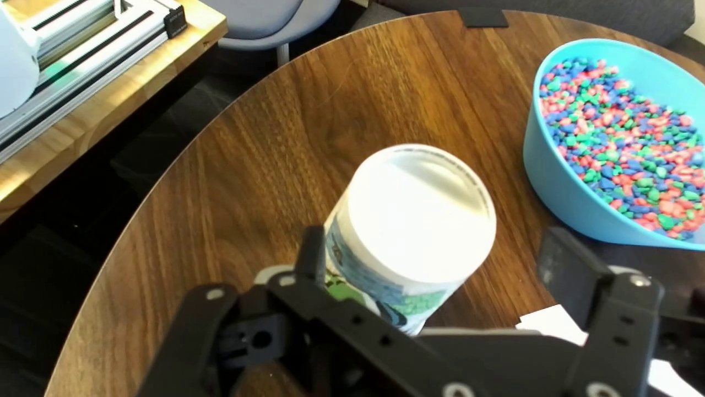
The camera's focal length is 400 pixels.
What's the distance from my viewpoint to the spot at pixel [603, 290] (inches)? 4.7 in.
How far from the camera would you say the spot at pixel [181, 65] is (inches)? It's 23.6 in away.
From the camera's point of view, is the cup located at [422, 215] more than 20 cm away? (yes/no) No
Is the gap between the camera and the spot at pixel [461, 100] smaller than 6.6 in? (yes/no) No
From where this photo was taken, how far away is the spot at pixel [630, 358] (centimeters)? I'd estimate 7.9 cm.
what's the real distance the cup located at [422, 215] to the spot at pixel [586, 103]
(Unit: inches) Around 9.6 in, point to point.
